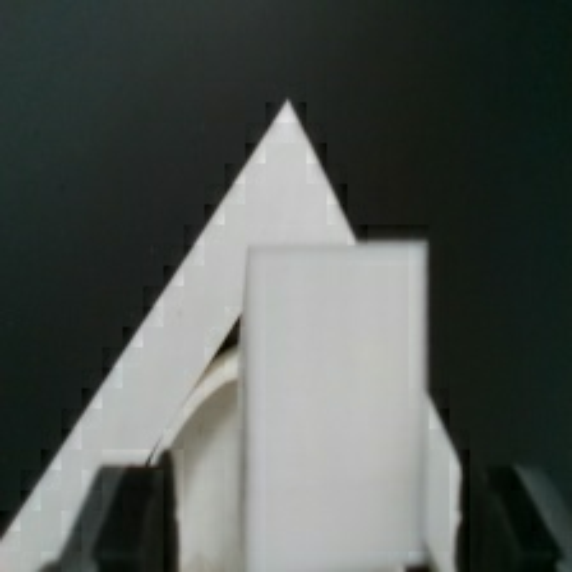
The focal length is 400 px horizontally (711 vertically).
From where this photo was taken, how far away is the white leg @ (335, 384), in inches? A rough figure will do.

3 in

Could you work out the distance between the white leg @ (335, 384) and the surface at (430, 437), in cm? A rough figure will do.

9 cm

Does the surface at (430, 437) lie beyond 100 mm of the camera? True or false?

true

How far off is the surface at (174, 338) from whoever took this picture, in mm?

135 mm

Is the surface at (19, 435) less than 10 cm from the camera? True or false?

false

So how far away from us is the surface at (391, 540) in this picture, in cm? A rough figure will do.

8 cm

